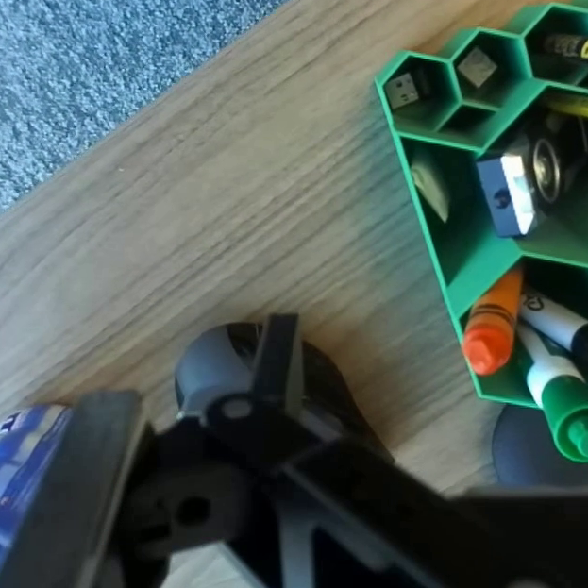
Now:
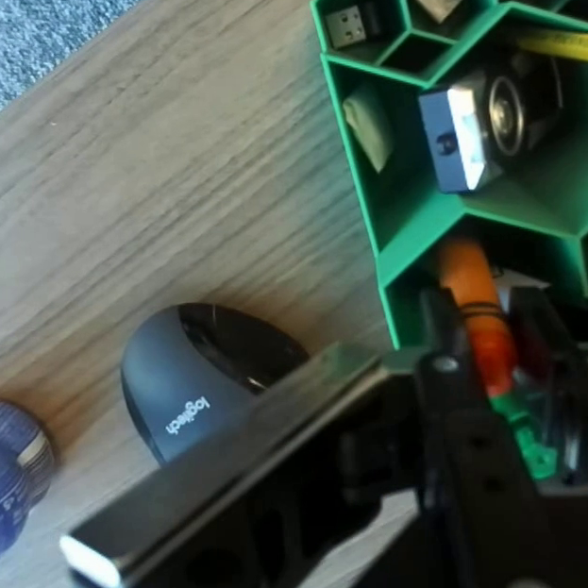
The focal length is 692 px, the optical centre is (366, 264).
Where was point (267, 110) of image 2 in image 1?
[305, 158]
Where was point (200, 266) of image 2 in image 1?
[244, 290]
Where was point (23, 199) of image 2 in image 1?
[92, 233]
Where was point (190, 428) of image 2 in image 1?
hidden
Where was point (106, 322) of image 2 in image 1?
[161, 338]
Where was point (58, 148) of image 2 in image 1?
[125, 190]
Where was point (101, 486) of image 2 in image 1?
hidden
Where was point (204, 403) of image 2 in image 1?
hidden
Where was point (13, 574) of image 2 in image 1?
hidden
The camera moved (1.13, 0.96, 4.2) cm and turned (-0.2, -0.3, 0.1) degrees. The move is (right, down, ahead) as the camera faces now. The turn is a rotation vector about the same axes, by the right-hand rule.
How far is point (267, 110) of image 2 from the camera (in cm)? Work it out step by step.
Match in image 1: (305, 158)
Lens distortion: small
Without the rotation = (305, 158) rotated by (0.2, 0.3, -0.1) degrees = (308, 156)
Disparity in y = 156 - 110 = 46 px
Pixels from centre = 156 - 264 = -108 px
Depth = (focal length × move down - pixels from centre × move ahead) / disparity = (692 × 0.96 - (-108) × 4.2) / 46 = (664.32 - (-453.6)) / 46 = 1117.92 / 46 = 24.3 cm
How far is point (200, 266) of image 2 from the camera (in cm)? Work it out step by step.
Match in image 1: (244, 290)
Lens distortion: small
Without the rotation = (244, 290) rotated by (0.2, 0.3, -0.1) degrees = (248, 288)
Disparity in x = 248 - 200 = 48 px
Pixels from centre = 248 - 366 = -118 px
Depth = (focal length × move right - pixels from centre × move ahead) / disparity = (692 × 1.13 - (-118) × 4.2) / 48 = (781.96 - (-495.6)) / 48 = 1277.56 / 48 = 26.6 cm
